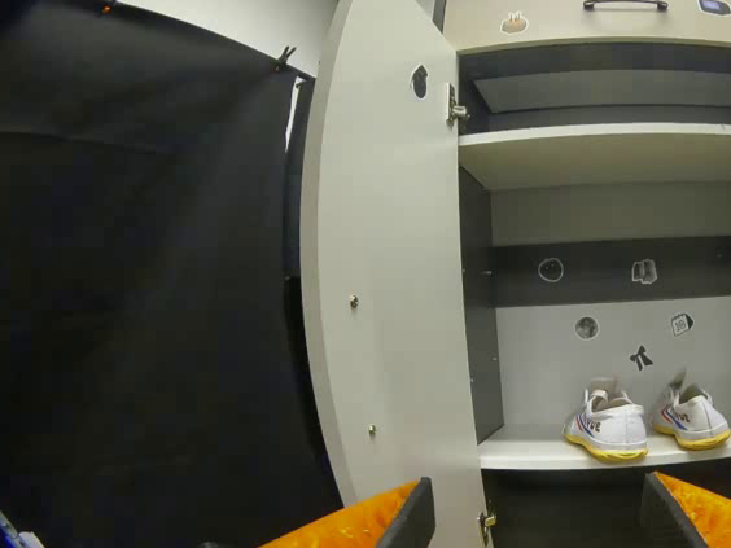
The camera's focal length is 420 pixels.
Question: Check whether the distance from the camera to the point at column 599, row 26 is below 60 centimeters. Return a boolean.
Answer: True

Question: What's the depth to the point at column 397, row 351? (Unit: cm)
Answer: 30 centimeters

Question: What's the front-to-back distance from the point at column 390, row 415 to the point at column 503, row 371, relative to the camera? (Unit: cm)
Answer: 39 centimeters

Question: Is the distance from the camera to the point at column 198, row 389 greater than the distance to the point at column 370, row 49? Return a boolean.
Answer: True

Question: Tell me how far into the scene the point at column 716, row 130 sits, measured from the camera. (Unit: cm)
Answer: 31 centimeters

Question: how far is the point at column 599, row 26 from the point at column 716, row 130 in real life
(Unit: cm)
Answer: 21 centimeters

